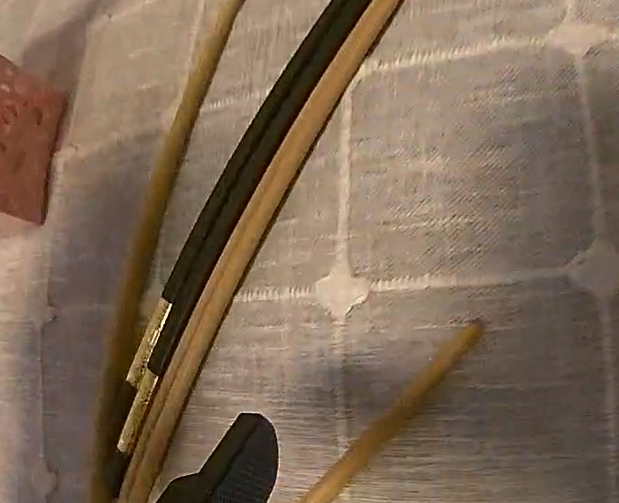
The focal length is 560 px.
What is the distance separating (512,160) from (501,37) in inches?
1.61

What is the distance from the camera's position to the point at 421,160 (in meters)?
0.153

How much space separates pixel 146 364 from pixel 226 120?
87 millimetres

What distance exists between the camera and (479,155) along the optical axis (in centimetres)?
14.5

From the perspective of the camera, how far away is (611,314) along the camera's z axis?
119 mm

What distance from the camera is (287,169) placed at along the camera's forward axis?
17.1 cm

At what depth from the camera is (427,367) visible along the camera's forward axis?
139 millimetres

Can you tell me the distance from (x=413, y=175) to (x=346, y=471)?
3.31 inches

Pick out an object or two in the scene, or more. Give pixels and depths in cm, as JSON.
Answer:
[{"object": "single wooden chopstick", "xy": [358, 460], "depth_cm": 14.2}]

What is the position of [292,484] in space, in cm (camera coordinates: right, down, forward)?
(-0.7, 6.6, 15.1)

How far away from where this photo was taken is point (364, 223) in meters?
0.157

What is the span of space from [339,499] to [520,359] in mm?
63

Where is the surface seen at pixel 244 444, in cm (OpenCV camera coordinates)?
(-1.4, 3.6, 10.1)

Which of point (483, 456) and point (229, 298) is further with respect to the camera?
point (229, 298)

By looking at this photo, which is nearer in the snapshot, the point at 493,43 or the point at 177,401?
the point at 493,43

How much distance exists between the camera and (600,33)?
13.5 centimetres

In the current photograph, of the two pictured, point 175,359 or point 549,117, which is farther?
point 175,359

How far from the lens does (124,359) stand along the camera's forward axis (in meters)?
0.191
